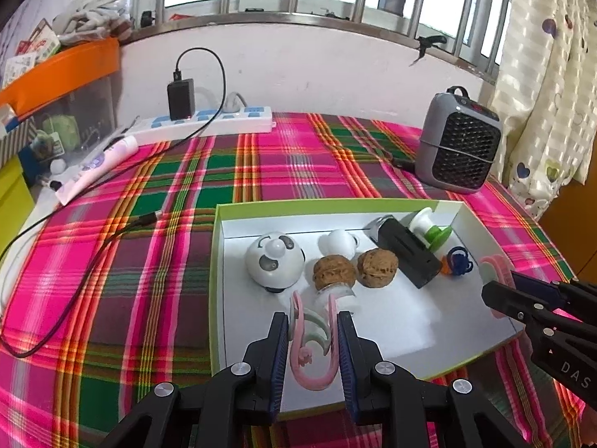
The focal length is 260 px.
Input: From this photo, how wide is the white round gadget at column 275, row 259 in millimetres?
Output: 40
